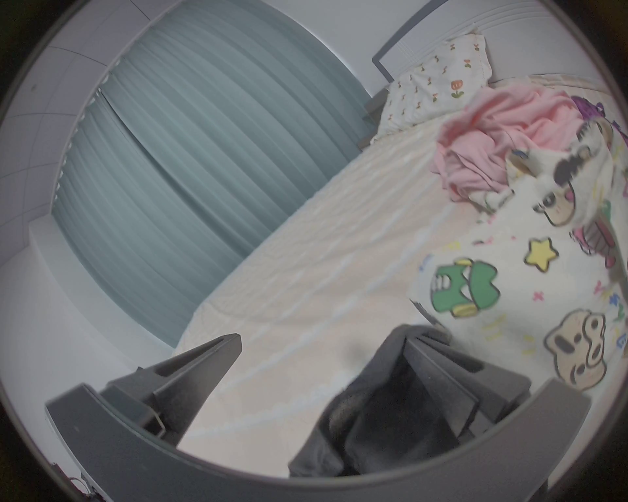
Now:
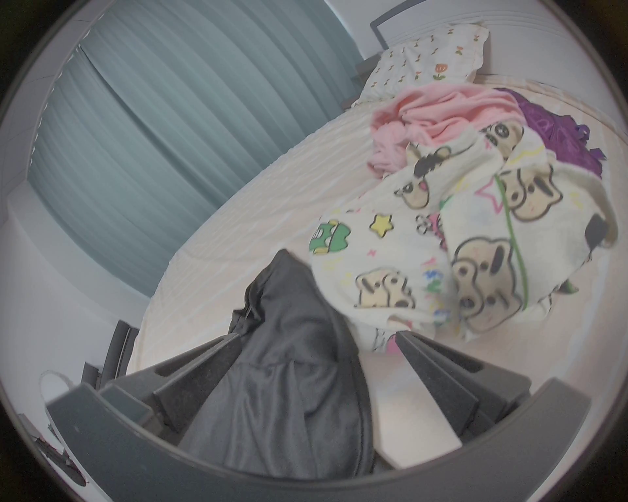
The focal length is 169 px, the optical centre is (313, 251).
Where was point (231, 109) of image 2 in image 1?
[253, 159]
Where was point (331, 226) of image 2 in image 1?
[460, 268]
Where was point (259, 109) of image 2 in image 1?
[281, 158]
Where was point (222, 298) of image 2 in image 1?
[266, 376]
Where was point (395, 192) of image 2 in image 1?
[535, 208]
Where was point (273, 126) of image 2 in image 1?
[296, 173]
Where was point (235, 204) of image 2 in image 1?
[265, 252]
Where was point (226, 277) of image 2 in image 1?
[270, 344]
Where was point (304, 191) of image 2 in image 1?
[358, 229]
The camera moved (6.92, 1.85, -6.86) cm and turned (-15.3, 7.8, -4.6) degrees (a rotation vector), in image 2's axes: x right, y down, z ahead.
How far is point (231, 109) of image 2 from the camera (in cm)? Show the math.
Match in image 1: (253, 159)
Lens distortion: too large to triangulate
Depth ≈ 87.3 cm
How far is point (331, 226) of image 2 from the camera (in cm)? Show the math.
Match in image 1: (460, 268)
Lens distortion: too large to triangulate
Depth ≈ 17.6 cm
